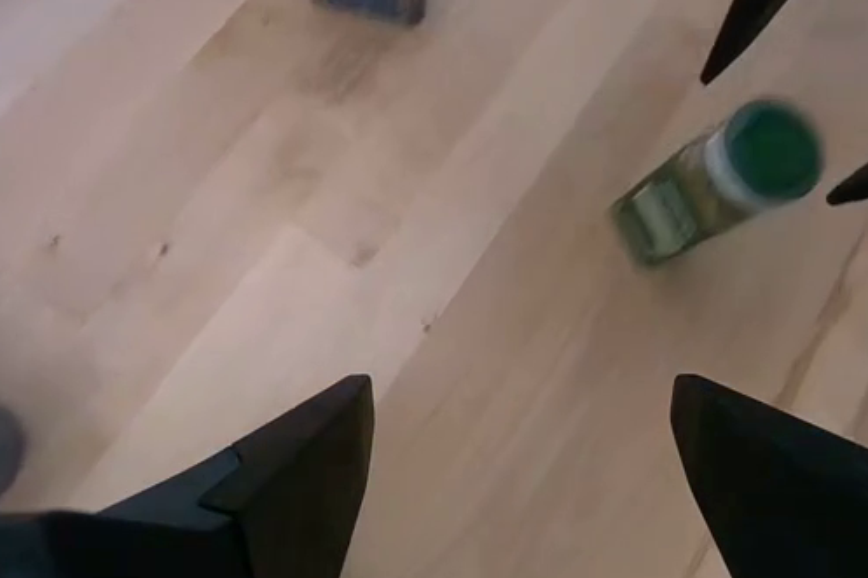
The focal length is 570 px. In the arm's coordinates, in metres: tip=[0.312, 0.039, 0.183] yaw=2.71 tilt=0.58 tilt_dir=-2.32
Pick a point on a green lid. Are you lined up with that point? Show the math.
Green lid: pixel (771, 138)
Spot straight below the gripper: (416, 418)
Error right in the picture ≈ 0.128 m
Error up in the picture ≈ 0.109 m
Picture right, in the arm's axes = (cos(yaw), sin(yaw)) = (cos(2.71), sin(2.71)) = (-0.908, 0.418)
Picture up, in the arm's axes = (-sin(yaw), cos(yaw)) = (-0.418, -0.908)
Move = error right × picture right + error up × picture up = 0.128 × (-0.908, 0.418) + 0.109 × (-0.418, -0.908) = (-0.162, -0.045) m
Goal = tip + move = (0.312, 0.039) + (-0.162, -0.045) = (0.150, -0.006) m
Distance to move = √((-0.162)² + (-0.045)²) = 0.168 m
Lined up (within 0.02 m)? 0.168 ≥ 0.02, so no
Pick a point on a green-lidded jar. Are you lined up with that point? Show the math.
Green-lidded jar: pixel (748, 166)
Spot straight below the gripper: (416, 418)
Error right in the picture ≈ 0.118 m
Error up in the picture ≈ 0.097 m
Picture right, in the arm's axes = (cos(yaw), sin(yaw)) = (cos(2.71), sin(2.71)) = (-0.908, 0.418)
Picture up, in the arm's axes = (-sin(yaw), cos(yaw)) = (-0.418, -0.908)
Move = error right × picture right + error up × picture up = 0.118 × (-0.908, 0.418) + 0.097 × (-0.418, -0.908) = (-0.148, -0.039) m
Goal = tip + move = (0.312, 0.039) + (-0.148, -0.039) = (0.164, 0.000) m
Distance to move = √((-0.148)² + (-0.039)²) = 0.153 m
Lined up (within 0.02 m)? 0.153 ≥ 0.02, so no
